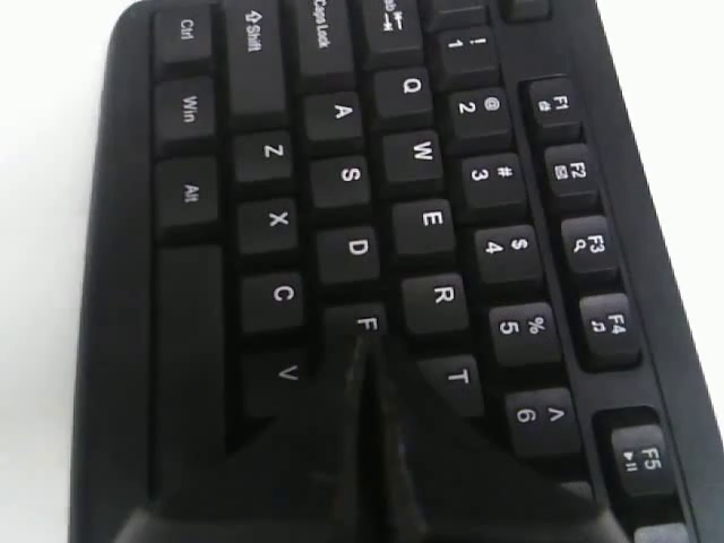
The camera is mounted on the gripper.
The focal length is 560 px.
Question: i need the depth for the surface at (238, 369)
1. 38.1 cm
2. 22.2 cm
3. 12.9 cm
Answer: 3

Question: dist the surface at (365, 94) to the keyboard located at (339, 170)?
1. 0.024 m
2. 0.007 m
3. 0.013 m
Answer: 1

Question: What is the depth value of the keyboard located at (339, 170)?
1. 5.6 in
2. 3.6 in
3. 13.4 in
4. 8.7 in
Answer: 1

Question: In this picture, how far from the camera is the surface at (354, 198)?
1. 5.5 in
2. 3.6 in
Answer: 1

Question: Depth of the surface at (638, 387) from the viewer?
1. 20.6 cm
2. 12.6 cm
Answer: 2

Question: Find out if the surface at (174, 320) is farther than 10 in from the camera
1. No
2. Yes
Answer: 1

